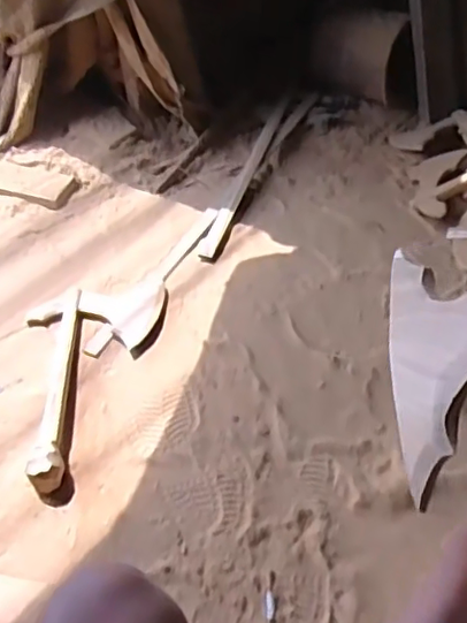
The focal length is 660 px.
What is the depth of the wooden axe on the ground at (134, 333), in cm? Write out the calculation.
Opposite edges: (158, 278), (31, 485)
Real size ≈ 39.9 cm
Size in pixels = √((158 - 31)² + (485 - 278)²) = 243 px
Distance = focal length · real size / size in pixels = 660 · 39.9 / 243 = 108.4 cm
